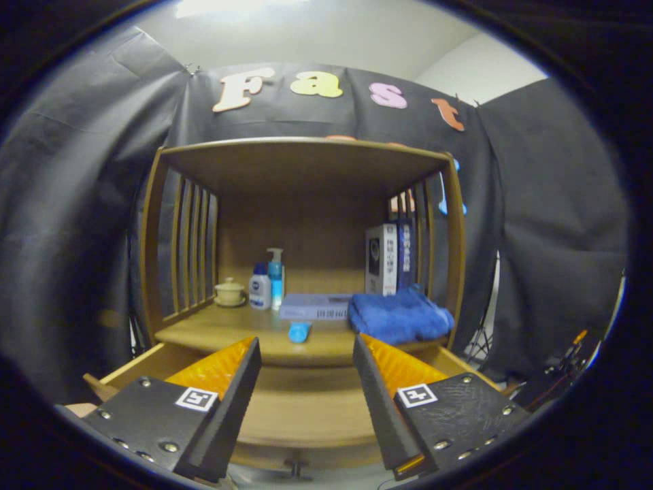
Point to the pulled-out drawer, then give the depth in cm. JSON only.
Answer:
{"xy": [303, 415], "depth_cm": 24.7}

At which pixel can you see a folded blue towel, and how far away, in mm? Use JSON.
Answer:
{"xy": [398, 316], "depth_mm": 330}

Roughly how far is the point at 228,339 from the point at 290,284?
0.34 metres

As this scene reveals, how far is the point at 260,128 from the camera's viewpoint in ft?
2.33

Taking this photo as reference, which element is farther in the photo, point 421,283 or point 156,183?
point 421,283

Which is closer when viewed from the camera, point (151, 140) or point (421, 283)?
point (421, 283)

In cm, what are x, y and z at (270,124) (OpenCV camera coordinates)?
(-20.2, -53.5, 71.6)

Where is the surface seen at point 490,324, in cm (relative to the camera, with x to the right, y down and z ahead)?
(98.4, 51.7, 96.2)

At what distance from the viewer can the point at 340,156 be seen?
401 millimetres

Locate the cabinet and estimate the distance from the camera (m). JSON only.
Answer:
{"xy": [303, 156], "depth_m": 0.401}

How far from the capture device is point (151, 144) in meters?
0.57

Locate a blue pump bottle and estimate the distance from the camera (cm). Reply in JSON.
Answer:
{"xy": [275, 275], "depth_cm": 58.4}

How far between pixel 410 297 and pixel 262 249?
44.0cm

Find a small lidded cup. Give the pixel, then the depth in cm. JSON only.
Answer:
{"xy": [228, 292], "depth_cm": 53.5}

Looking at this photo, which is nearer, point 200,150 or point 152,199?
point 152,199

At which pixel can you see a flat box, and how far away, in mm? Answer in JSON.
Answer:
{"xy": [315, 306], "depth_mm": 495}

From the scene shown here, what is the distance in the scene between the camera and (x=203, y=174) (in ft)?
1.46

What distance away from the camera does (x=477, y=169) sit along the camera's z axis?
87.0cm

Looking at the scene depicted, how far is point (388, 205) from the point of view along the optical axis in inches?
26.68

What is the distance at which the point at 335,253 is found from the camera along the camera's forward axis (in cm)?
67.3

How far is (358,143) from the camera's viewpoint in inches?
13.81

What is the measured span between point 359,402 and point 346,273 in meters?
0.44

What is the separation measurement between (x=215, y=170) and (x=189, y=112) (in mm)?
612
